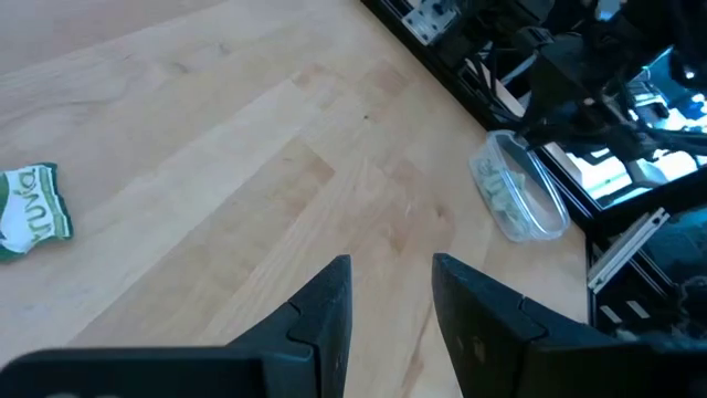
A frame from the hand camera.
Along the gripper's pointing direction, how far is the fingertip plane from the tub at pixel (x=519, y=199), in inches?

11.5 in along the approach axis.

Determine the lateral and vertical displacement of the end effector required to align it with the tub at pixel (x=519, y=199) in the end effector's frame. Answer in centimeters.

It's 17.7 cm to the right and 8.1 cm down.

